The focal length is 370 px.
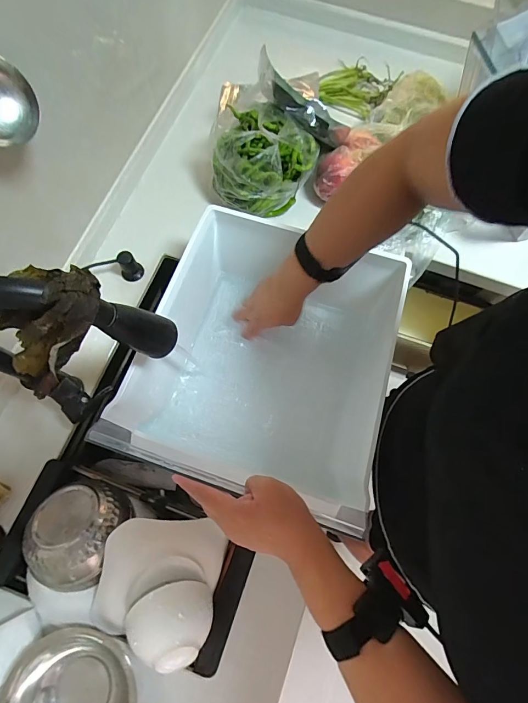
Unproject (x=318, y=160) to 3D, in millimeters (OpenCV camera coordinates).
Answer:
(112, -391, 751)

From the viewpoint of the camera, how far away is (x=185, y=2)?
0.76 m

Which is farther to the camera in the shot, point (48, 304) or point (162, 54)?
point (162, 54)

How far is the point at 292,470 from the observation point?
57.9cm

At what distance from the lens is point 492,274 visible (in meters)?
0.73

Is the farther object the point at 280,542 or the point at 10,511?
the point at 10,511

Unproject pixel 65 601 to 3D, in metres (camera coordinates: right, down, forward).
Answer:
(-0.294, 0.371, 0.542)

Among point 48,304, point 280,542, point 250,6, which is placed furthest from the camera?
point 250,6

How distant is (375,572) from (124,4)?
3.279ft

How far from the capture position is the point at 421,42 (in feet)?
3.00

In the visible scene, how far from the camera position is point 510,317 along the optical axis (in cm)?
42.8

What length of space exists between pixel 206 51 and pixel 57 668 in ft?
3.83

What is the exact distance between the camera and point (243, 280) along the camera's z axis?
0.68m

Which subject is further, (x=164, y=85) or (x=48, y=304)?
(x=164, y=85)

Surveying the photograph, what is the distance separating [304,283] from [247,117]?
42.0 cm

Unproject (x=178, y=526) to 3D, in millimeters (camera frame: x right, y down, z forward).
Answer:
(-128, 261, 546)

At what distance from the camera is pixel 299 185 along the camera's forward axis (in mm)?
746

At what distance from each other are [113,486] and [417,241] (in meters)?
0.72

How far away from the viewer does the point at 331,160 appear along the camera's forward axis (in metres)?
0.72

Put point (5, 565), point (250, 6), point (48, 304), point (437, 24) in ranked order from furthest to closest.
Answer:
point (250, 6)
point (437, 24)
point (5, 565)
point (48, 304)

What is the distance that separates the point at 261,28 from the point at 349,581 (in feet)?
4.40

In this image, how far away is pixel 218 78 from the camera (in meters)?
0.87

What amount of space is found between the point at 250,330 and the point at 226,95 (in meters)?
0.64
